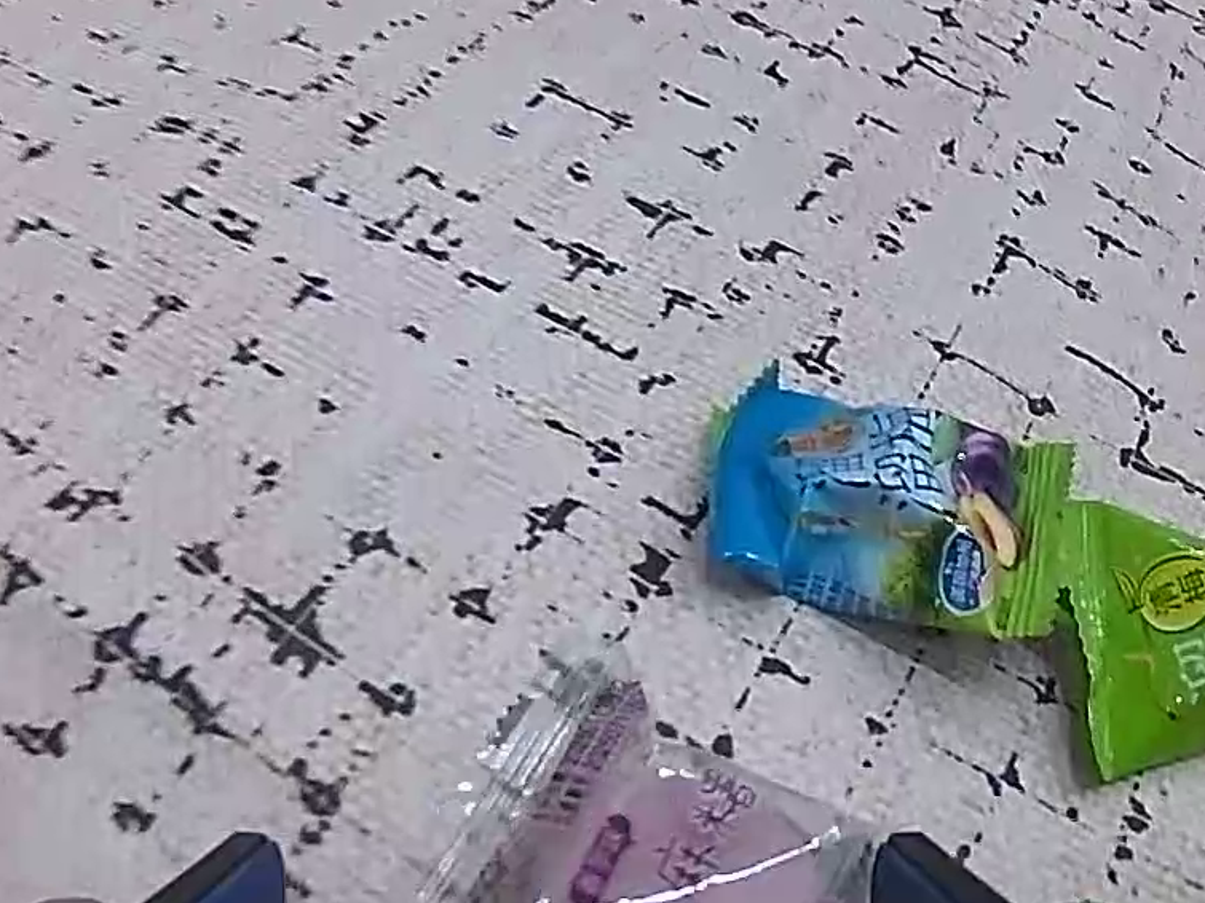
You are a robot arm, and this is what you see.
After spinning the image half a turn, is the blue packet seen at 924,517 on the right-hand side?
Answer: no
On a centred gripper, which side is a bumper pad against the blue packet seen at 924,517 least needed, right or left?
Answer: left
